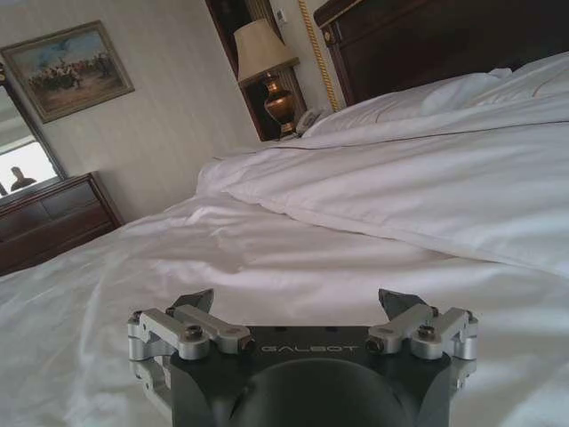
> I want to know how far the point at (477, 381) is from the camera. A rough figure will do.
24 centimetres
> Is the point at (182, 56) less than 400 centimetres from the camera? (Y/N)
Y
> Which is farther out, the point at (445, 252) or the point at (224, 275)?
the point at (224, 275)
